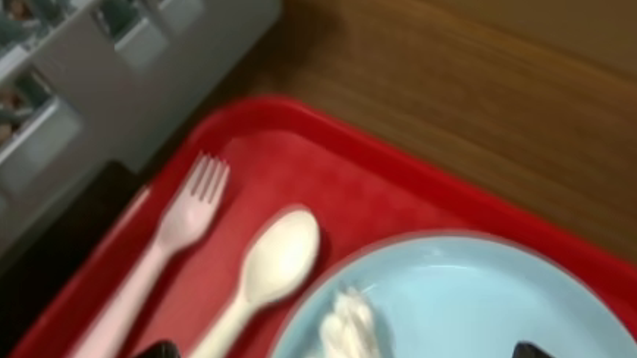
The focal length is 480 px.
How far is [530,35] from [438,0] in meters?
0.070

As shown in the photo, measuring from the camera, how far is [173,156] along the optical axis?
0.906 feet

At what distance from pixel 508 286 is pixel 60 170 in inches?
9.27

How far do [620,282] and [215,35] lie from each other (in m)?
0.266

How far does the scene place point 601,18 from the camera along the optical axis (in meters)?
0.283

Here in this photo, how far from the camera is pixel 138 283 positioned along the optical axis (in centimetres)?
25.1

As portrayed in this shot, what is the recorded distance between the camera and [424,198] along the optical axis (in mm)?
269

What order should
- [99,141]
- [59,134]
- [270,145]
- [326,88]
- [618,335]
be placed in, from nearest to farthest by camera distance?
[618,335] < [59,134] < [99,141] < [270,145] < [326,88]

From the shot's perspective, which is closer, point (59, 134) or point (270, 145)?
point (59, 134)

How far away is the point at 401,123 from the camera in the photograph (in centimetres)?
29.7

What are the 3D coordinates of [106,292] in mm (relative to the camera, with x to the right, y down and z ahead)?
(-112, 60, 256)

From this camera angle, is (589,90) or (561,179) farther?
(589,90)

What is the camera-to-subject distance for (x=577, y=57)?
312 mm

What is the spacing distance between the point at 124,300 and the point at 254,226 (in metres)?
0.076

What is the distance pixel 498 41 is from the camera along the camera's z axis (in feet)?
1.056

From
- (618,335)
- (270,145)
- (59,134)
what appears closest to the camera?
(618,335)

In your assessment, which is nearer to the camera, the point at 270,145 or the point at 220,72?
the point at 270,145

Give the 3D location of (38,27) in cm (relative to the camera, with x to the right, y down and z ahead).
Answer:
(-12.1, -6.6, 21.4)

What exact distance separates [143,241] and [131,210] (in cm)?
1.8

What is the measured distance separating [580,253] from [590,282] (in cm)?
1.8

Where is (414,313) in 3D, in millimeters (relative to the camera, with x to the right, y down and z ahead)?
(49, 69, 240)

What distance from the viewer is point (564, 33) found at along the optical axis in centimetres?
30.5

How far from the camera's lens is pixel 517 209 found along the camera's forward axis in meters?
0.249
